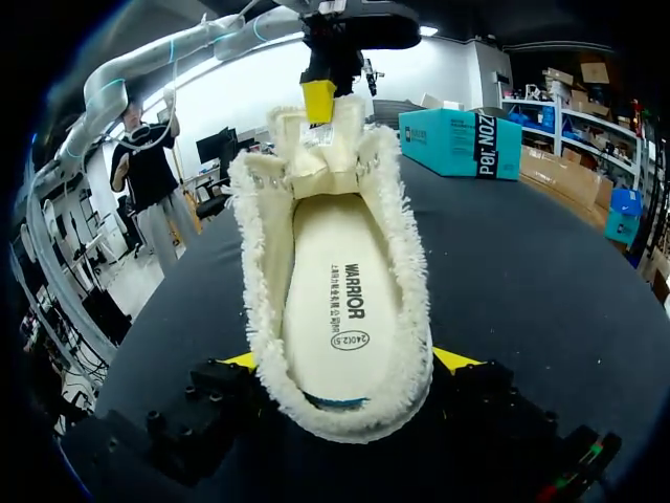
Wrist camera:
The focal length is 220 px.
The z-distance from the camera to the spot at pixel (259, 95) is 2336mm.
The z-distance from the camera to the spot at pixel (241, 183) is 98mm.
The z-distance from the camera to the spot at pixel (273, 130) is 156mm.
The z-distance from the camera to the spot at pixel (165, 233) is 1180mm.
